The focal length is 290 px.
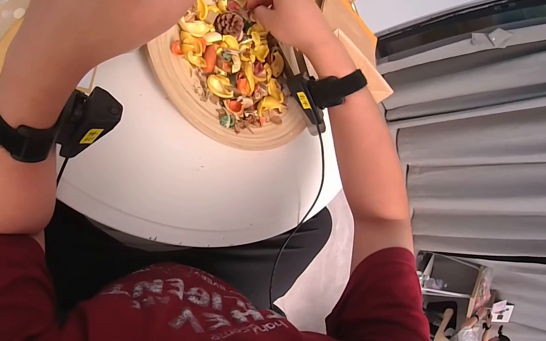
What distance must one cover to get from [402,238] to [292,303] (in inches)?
46.01

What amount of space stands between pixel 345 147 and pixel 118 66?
304 mm

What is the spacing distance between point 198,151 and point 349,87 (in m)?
0.211

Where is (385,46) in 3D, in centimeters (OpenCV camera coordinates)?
(98.3, -99.2, 210.1)

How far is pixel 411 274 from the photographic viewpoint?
295mm

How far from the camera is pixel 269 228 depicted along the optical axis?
448mm

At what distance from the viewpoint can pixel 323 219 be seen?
65.2cm

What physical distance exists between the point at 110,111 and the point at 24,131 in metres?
0.069

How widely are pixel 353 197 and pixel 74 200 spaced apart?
1.139 feet

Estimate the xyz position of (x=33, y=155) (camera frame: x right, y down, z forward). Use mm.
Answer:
(-163, -12, 148)

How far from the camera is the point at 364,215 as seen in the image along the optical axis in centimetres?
36.9

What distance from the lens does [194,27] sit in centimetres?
33.7

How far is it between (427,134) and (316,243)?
1.810 m

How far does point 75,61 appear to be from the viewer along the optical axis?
0.115 metres

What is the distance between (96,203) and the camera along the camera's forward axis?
284mm

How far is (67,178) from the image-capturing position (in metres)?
0.261

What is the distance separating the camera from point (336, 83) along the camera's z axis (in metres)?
0.323

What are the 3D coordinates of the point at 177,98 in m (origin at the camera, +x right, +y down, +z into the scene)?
(-0.108, -0.085, 0.315)
